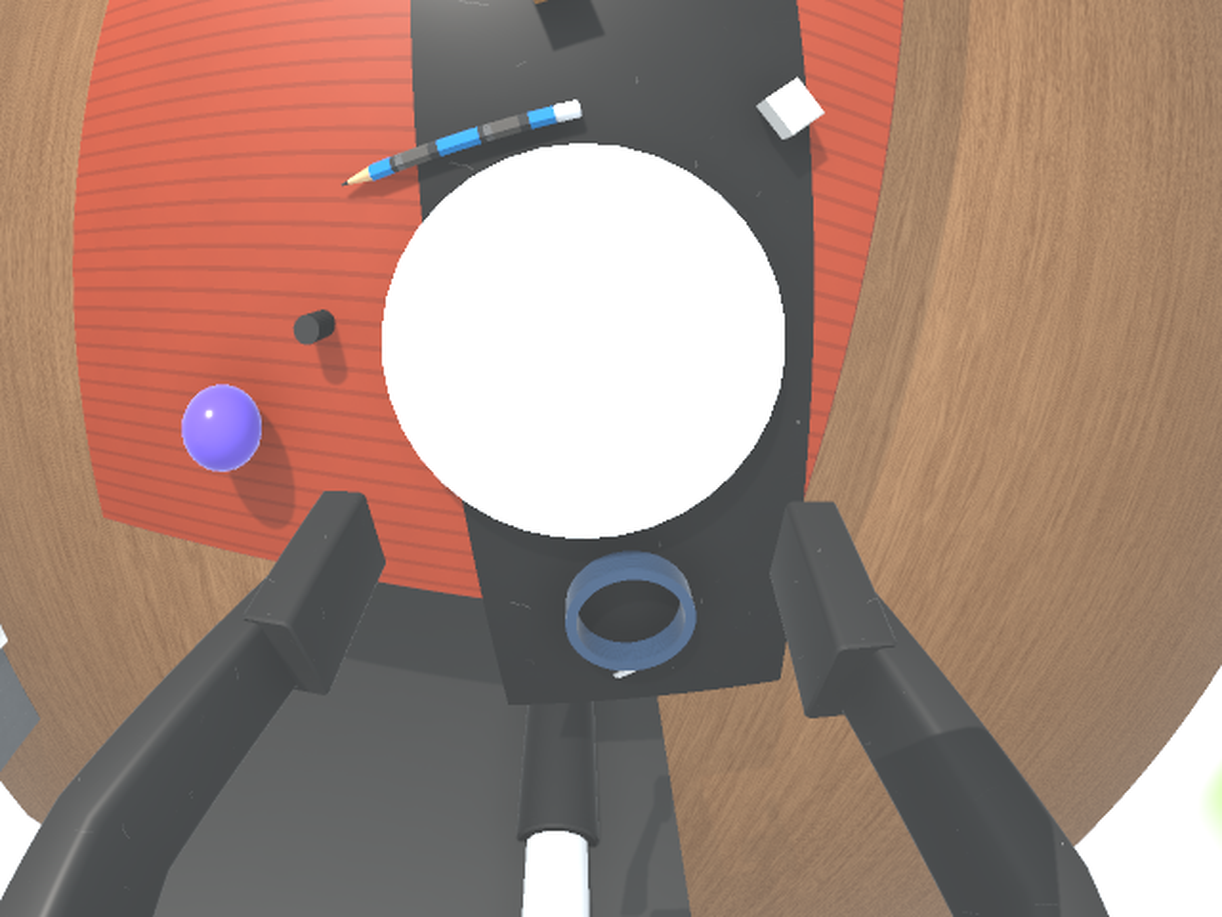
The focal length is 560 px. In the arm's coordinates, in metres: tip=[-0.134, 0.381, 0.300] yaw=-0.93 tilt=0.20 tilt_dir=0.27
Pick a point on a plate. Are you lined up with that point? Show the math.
Plate: pixel (583, 341)
Where the gripper would land: (579, 341)
Gap right in the picture ~ 0.001 m
Gap up in the picture ~ 0.000 m
Picture right, in the arm's axes = (cos(yaw), sin(yaw)) = (cos(-0.93), sin(-0.93)) = (0.598, -0.802)
Picture up, in the arm's axes = (-sin(yaw), cos(yaw)) = (0.802, 0.598)
Move = gap right * picture right + gap up * picture up = 0.001 * (0.598, -0.802) + 0.000 * (0.802, 0.598) = (0.001, -0.001) m
New position = tip + move = (-0.134, 0.381) + (0.001, -0.001) = (-0.133, 0.380) m
Distance to move = sqrt(0.001**2 + (-0.001)**2) = 0.001 m
Lined up (within 0.02 m)? 0.001 < 0.02, so yes
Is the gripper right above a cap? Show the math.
Cap: pixel (314, 327)
Where the gripper would land: (579, 341)
Gap right in the picture ~ -0.157 m
Gap up in the picture ~ 0.019 m
Picture right, in the arm's axes = (cos(yaw), sin(yaw)) = (cos(-0.93), sin(-0.93)) = (0.598, -0.802)
Picture up, in the arm's axes = (-sin(yaw), cos(yaw)) = (0.802, 0.598)
Move = gap right * picture right + gap up * picture up = -0.157 * (0.598, -0.802) + 0.019 * (0.802, 0.598) = (-0.079, 0.137) m
New position = tip + move = (-0.134, 0.381) + (-0.079, 0.137) = (-0.213, 0.518) m
Distance to move = sqrt((-0.079)**2 + 0.137**2) = 0.158 m
Lined up (within 0.02 m)? 0.158 >= 0.02, so no
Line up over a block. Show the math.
Block: pixel (791, 109)
Where the gripper would land: (579, 341)
Gap right in the picture ~ 0.117 m
Gap up in the picture ~ 0.140 m
Picture right, in the arm's axes = (cos(yaw), sin(yaw)) = (cos(-0.93), sin(-0.93)) = (0.598, -0.802)
Picture up, in the arm's axes = (-sin(yaw), cos(yaw)) = (0.802, 0.598)
Move = gap right * picture right + gap up * picture up = 0.117 * (0.598, -0.802) + 0.140 * (0.802, 0.598) = (0.182, -0.010) m
New position = tip + move = (-0.134, 0.381) + (0.182, -0.010) = (0.048, 0.371) m
Distance to move = sqrt(0.182**2 + (-0.010)**2) = 0.182 m
Lined up to begin with (within 0.02 m)? 0.182 >= 0.02, so no
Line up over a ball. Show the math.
Ball: pixel (222, 428)
Where the gripper would land: (579, 341)
Gap right in the picture ~ -0.220 m
Gap up in the picture ~ -0.033 m
Picture right, in the arm's axes = (cos(yaw), sin(yaw)) = (cos(-0.93), sin(-0.93)) = (0.598, -0.802)
Picture up, in the arm's axes = (-sin(yaw), cos(yaw)) = (0.802, 0.598)
Move = gap right * picture right + gap up * picture up = -0.220 * (0.598, -0.802) + (-0.033) * (0.802, 0.598) = (-0.158, 0.157) m
New position = tip + move = (-0.134, 0.381) + (-0.158, 0.157) = (-0.292, 0.538) m
Distance to move = sqrt((-0.158)**2 + 0.157**2) = 0.223 m
Lined up to begin with (within 0.02 m)? 0.223 >= 0.02, so no
